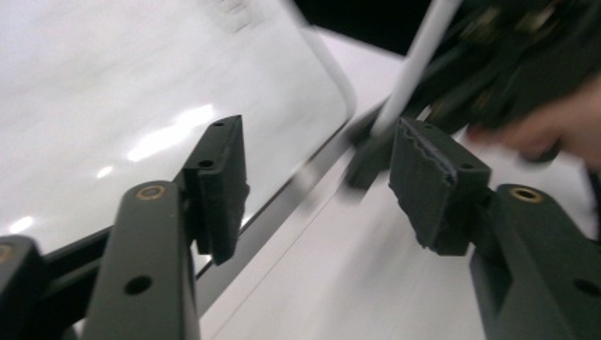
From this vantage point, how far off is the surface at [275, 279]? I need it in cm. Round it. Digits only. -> 22
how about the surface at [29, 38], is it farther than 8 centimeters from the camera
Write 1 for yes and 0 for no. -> 1
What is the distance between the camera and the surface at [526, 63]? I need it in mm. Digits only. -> 155
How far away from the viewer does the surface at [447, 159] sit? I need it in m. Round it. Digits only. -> 0.08
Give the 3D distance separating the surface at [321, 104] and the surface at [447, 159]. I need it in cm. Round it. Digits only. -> 22
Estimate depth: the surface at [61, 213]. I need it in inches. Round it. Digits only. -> 6
